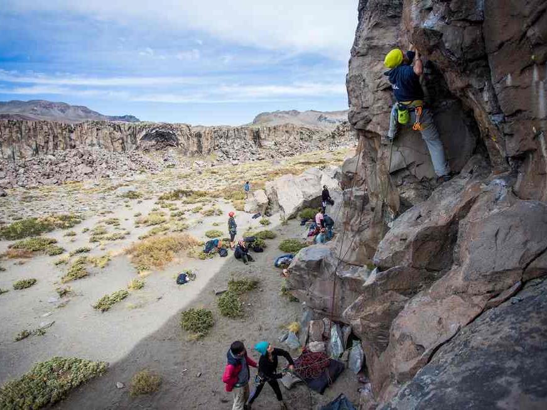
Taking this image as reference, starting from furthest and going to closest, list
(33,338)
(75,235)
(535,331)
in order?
(75,235), (33,338), (535,331)

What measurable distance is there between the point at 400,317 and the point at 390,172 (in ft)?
14.4

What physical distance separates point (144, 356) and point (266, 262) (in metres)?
8.23

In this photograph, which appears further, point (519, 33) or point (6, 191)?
point (6, 191)

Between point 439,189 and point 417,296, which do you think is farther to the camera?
point 439,189

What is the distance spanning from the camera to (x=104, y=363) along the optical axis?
10.1 meters

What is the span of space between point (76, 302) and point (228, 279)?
733cm

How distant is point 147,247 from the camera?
20.1 meters

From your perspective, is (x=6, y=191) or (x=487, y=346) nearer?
(x=487, y=346)

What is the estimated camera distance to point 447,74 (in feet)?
20.6

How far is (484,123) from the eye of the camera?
6.14m

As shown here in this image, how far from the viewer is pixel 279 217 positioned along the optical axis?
26486mm

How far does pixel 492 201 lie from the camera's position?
564cm

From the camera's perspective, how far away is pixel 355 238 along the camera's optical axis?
11.3 meters

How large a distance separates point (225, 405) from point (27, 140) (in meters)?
89.2

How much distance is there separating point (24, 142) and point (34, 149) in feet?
7.67

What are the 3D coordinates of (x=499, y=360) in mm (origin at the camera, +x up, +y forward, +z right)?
(-1884, 3654, 2734)

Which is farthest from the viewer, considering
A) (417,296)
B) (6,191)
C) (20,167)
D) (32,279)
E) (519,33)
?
(20,167)

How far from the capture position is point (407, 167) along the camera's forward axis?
331 inches

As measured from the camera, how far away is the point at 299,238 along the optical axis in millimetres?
20631

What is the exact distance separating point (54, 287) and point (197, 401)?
1240 centimetres

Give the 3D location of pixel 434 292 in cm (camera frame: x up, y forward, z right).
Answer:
(-164, 566, 301)

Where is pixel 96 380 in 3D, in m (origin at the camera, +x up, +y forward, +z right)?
(-5.53, 9.48, -5.58)
